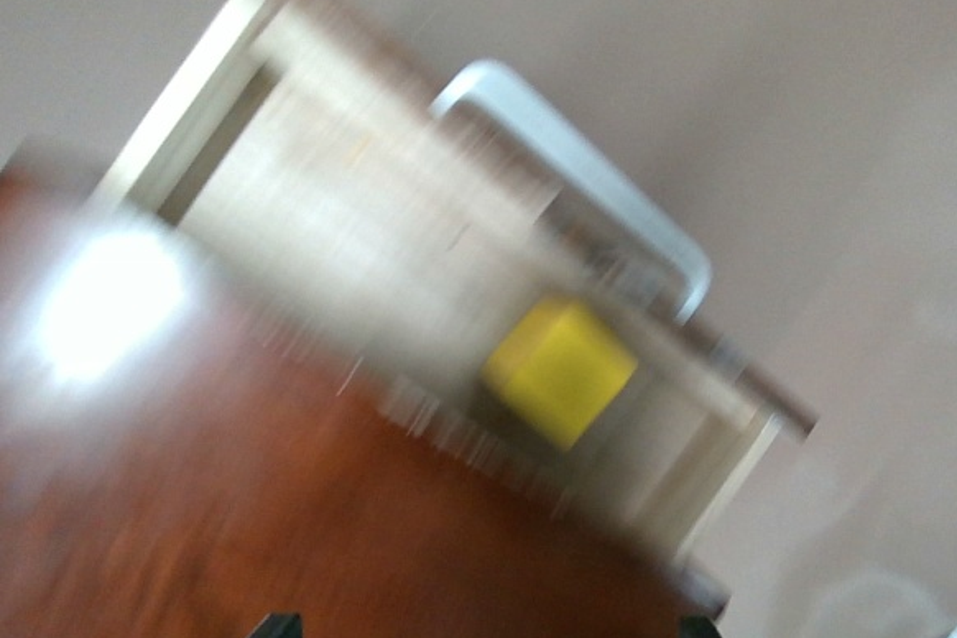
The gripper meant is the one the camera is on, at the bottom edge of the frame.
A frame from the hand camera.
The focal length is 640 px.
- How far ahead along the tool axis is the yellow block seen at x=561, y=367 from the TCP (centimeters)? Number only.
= 16.8
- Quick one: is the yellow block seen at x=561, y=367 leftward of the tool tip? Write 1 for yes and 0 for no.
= 0
